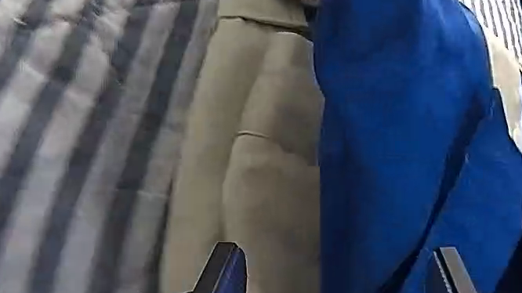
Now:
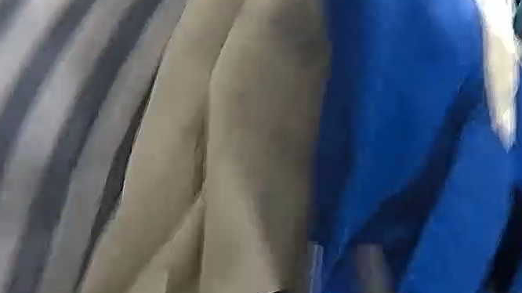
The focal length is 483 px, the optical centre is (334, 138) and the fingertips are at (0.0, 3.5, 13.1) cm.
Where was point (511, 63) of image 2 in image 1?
[517, 78]
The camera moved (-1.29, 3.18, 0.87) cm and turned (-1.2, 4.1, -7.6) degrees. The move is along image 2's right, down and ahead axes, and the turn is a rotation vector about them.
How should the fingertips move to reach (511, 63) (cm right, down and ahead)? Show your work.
Same point in image 1: (517, 78)
Lens distortion: too large to triangulate
Depth by eye ≈ 29.3 cm
Right of the camera ≈ 11.3 cm
Down from the camera ≈ -4.8 cm
From the fingertips = (right, down, depth) - fingertips = (11.3, -4.8, 29.3) - (0.0, 3.5, 13.1) = (11.3, -8.3, 16.2) cm
If I closed now, would that point be between the fingertips? no
